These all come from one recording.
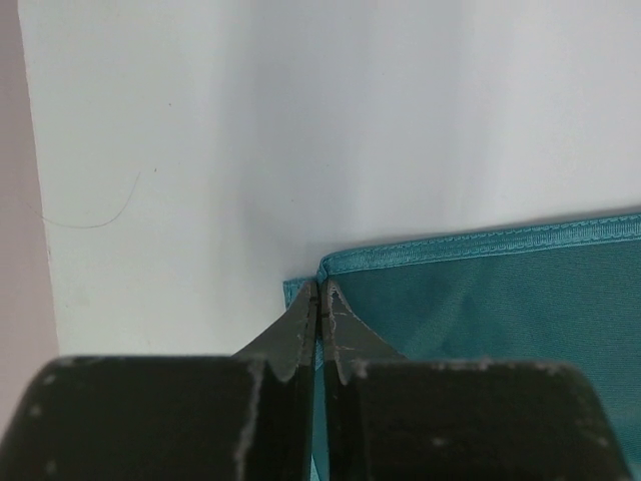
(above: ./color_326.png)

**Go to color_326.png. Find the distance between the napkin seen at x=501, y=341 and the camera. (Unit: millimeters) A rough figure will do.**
149 millimeters.

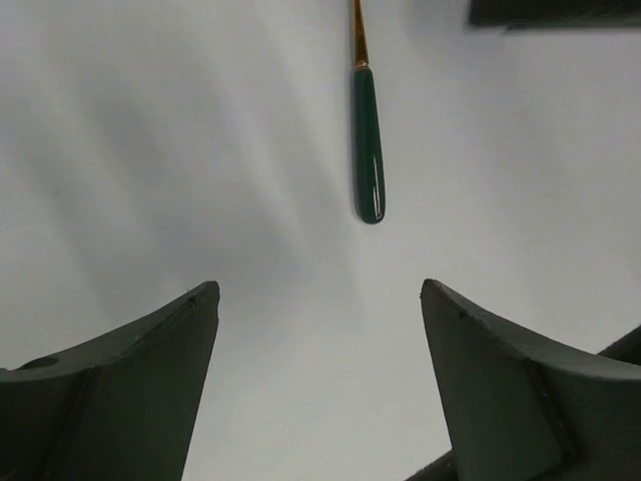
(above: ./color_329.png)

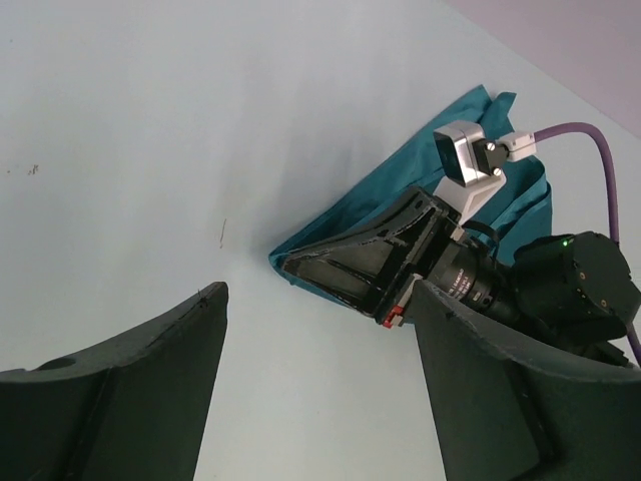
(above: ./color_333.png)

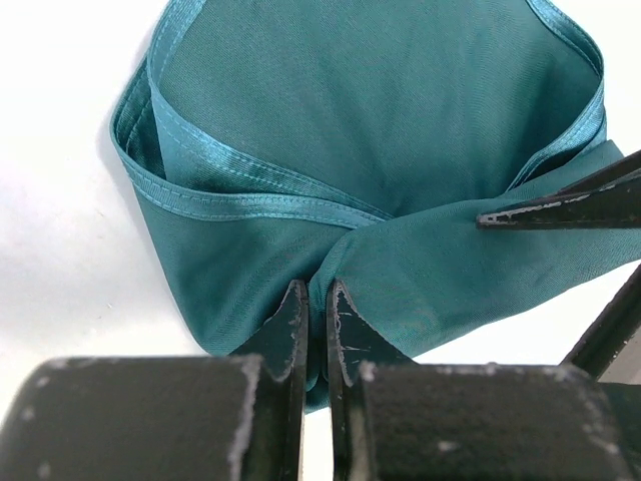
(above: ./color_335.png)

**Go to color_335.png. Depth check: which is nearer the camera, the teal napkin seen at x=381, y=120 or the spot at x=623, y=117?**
Closer: the teal napkin seen at x=381, y=120

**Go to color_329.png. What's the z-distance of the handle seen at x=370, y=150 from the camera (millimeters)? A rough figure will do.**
Looks like 212 millimeters.

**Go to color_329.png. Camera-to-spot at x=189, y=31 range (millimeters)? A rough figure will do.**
I'd say 188 millimeters.

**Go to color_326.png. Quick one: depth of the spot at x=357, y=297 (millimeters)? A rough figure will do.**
It's about 155 millimeters away.

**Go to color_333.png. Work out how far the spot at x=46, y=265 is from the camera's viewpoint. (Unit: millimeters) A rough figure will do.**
Estimated at 265 millimeters.

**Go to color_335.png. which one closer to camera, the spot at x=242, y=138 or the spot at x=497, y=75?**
That's the spot at x=242, y=138.

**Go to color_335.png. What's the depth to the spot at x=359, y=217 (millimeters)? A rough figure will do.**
Close to 161 millimeters.

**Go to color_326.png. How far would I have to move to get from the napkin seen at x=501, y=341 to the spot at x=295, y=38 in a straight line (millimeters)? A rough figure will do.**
About 133 millimeters apart.

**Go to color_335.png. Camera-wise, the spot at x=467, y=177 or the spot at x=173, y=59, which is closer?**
The nearer one is the spot at x=173, y=59.

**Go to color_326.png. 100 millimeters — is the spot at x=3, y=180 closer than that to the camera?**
no

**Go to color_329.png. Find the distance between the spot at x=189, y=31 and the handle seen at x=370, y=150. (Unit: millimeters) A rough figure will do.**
Roughly 107 millimeters.

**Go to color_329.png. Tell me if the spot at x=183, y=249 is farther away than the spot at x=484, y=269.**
no

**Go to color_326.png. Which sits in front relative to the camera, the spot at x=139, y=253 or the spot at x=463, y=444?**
Closer: the spot at x=463, y=444

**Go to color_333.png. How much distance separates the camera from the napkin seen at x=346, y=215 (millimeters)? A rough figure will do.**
Estimated at 393 millimeters.

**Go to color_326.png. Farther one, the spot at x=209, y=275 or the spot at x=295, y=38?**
Looks like the spot at x=209, y=275.

